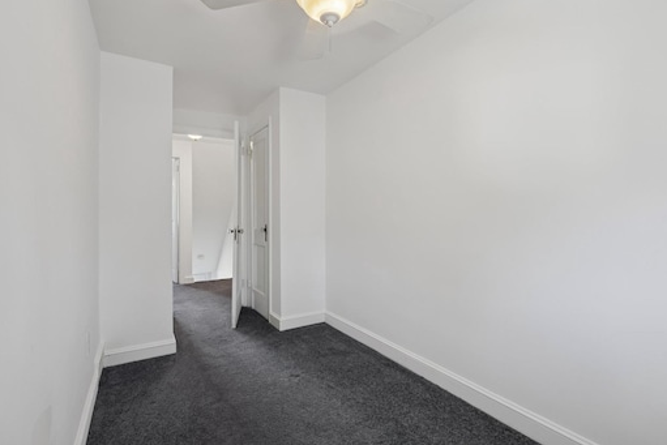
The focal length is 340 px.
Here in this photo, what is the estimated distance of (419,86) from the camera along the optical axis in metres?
2.47

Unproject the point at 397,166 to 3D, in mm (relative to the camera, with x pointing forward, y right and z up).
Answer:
(2689, 510, 453)

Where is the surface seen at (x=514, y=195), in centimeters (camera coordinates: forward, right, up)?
(188, 101, 16)

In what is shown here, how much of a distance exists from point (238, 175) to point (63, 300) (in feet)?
7.85

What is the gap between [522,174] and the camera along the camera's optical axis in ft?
6.05

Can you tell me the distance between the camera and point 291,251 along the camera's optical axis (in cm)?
346

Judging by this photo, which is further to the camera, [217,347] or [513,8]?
[217,347]

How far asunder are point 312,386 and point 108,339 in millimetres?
1665

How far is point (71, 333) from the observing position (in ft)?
5.02

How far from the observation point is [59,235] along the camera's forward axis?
133 cm

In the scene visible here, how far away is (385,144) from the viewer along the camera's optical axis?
111 inches

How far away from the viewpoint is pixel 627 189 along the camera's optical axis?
4.82ft

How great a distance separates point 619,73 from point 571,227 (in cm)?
71

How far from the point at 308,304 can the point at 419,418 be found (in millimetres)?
1763

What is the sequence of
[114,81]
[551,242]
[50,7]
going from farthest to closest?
1. [114,81]
2. [551,242]
3. [50,7]

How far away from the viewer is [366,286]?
3066 millimetres

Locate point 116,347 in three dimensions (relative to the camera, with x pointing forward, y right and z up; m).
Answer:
(2.68, -1.72, -0.99)

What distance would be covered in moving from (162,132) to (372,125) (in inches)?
70.7

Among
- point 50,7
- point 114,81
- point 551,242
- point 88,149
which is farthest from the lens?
point 114,81

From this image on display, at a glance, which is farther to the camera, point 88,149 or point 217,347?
point 217,347

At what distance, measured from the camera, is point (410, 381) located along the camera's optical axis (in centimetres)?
242

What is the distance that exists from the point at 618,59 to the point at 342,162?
221 cm
